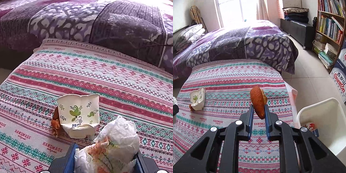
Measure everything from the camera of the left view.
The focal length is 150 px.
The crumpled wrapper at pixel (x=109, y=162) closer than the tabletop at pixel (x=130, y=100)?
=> yes
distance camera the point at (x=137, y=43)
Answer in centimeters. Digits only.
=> 47.3
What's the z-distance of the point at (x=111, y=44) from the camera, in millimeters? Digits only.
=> 501
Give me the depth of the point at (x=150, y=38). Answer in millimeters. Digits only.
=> 456
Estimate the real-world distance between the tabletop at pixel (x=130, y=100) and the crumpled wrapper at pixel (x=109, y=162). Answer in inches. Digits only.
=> 10.1
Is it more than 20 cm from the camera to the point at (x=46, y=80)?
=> yes
